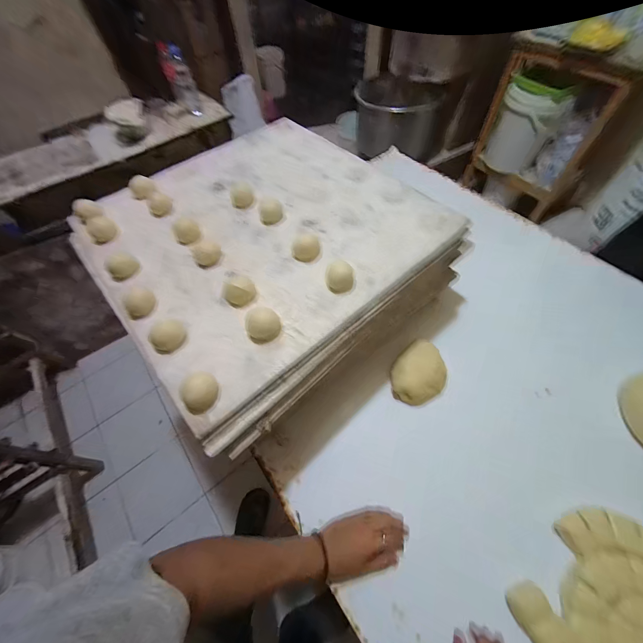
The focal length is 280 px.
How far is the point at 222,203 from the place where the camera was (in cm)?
59.3

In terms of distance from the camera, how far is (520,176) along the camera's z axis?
6.160 ft

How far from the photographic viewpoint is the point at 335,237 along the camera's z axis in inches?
20.60

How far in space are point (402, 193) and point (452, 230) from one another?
0.453ft

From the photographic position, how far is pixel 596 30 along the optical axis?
1305 millimetres

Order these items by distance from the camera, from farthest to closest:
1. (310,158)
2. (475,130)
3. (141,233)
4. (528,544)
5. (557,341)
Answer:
(475,130)
(557,341)
(528,544)
(310,158)
(141,233)

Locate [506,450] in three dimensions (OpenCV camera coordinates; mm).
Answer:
(607, 423, 922)

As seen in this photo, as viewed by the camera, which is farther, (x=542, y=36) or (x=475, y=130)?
(x=475, y=130)

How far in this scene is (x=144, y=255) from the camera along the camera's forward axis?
1.688 ft

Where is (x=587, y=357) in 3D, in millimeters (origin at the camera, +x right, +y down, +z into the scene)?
(801, 108, 849)

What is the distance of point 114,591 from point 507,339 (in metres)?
1.18

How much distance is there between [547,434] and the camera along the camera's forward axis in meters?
0.88

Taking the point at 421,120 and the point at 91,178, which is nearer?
the point at 91,178

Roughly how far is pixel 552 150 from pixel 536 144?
0.329 ft

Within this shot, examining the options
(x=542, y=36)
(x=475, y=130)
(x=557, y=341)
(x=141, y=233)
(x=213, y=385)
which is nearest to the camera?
(x=213, y=385)

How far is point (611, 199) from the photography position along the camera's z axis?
4.766 ft

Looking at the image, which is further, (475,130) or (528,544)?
(475,130)

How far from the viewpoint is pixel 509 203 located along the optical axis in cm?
200.6

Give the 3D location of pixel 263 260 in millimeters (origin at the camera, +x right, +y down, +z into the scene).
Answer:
(-103, -108, 502)

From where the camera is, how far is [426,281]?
0.55m

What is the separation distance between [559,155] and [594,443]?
1715mm

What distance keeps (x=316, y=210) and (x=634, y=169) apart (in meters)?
1.80

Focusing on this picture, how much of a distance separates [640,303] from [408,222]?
2.382ft
